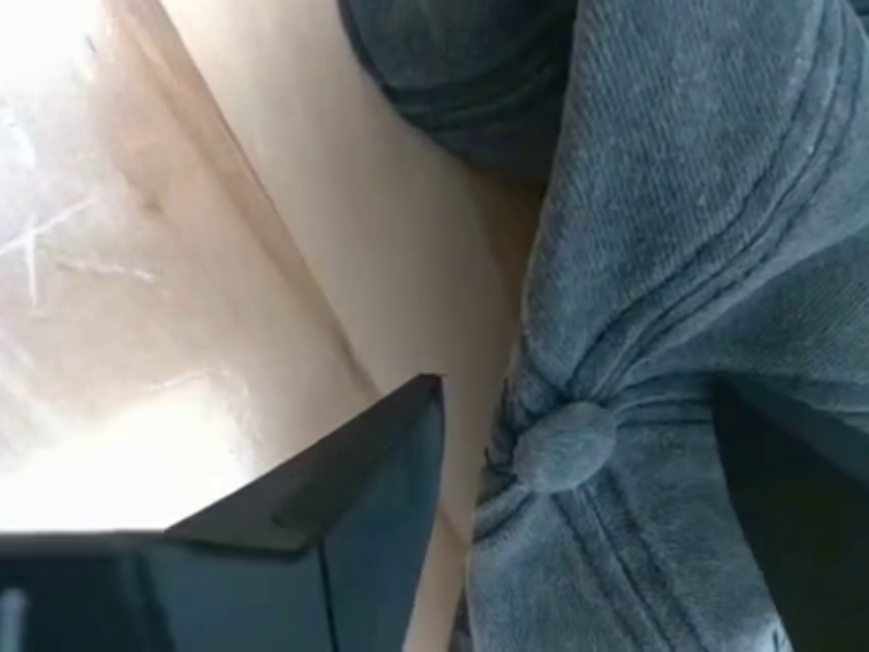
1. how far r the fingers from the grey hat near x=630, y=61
around 56 mm
